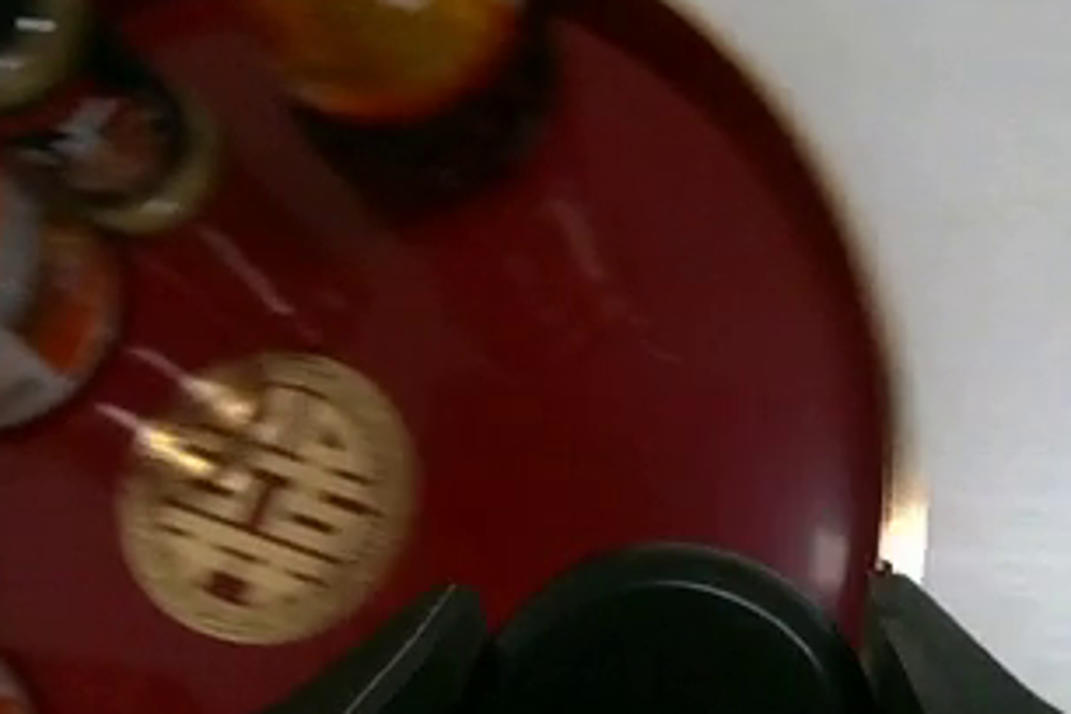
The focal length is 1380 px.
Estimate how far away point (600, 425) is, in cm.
32.3
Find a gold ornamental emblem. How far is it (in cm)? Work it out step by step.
Location: (271, 491)
Opposite edges: (120, 498), (414, 498)
Size in pixels = 414 - 120 = 294 px
Actual size ≈ 7.3 cm
Distance = focal length * actual size / size in pixels = 1380 * 7.3 / 294 = 34.3 cm
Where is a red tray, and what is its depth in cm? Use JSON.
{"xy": [621, 351], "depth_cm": 32.7}
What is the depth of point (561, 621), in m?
0.13
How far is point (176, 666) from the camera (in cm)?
31.8
